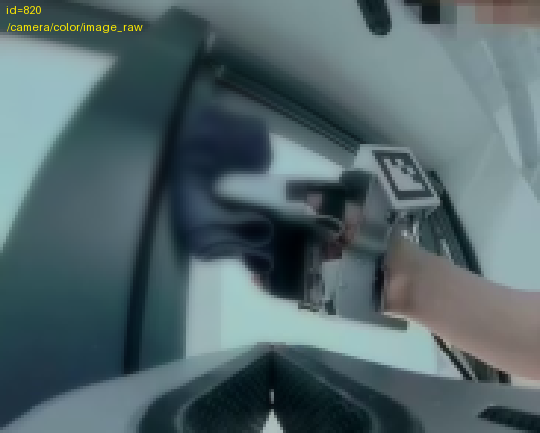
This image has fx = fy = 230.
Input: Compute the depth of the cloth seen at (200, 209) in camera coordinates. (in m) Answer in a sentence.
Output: The cloth seen at (200, 209) sits 0.177 metres from the camera.
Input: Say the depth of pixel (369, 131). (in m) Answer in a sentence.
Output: The distance from the camera to pixel (369, 131) is 0.529 metres.
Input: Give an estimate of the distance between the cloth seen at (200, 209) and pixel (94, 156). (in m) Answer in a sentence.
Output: In the real scene, the cloth seen at (200, 209) and pixel (94, 156) are separated by 0.091 metres, point to point.
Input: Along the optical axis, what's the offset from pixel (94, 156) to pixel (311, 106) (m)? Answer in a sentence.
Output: Measured from the camera, pixel (311, 106) sits behind pixel (94, 156) by 0.280 metres.
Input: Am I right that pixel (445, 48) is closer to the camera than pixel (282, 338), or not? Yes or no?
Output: no
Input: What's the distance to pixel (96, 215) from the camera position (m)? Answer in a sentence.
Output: In camera coordinates, pixel (96, 215) has a depth of 0.134 metres.
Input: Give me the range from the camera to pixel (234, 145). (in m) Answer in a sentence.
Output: Along the camera's viewing axis, pixel (234, 145) is 0.198 metres out.
